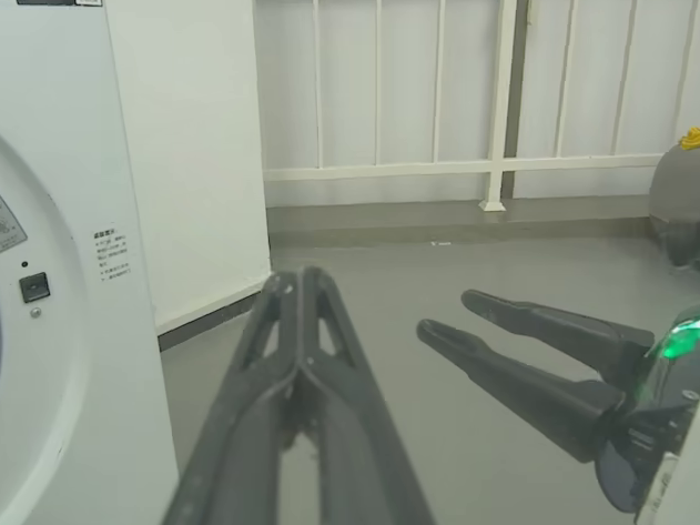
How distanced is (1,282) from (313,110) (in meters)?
1.52

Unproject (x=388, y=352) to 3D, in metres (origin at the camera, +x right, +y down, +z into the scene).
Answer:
(0.085, 0.200, 1.223)

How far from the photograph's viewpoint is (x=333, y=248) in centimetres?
182.5

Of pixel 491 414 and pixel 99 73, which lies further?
pixel 491 414

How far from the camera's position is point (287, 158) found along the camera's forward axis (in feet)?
6.25

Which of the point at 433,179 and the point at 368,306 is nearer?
the point at 368,306

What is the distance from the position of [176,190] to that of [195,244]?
13.8 centimetres

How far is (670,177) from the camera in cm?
164.3

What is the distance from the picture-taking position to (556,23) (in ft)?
5.70

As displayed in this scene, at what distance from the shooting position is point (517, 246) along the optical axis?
1782 millimetres

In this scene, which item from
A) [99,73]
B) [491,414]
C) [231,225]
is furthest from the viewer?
[231,225]

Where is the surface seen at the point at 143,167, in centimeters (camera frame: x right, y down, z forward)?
(-42.5, -19.6, 109.0)

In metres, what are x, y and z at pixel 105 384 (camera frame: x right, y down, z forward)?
(-0.227, 0.114, 0.494)

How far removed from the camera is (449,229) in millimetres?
1881

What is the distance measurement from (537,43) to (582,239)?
2.122ft

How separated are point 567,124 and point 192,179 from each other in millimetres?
1308

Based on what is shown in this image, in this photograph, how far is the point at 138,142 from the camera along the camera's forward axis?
1069 millimetres

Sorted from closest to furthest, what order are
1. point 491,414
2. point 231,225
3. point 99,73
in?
point 99,73, point 491,414, point 231,225

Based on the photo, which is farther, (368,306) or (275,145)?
(275,145)

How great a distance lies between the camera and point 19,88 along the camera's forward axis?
38.2 cm

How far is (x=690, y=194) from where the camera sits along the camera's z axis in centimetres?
152.6

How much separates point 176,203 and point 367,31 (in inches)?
37.36

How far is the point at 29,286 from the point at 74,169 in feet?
0.35
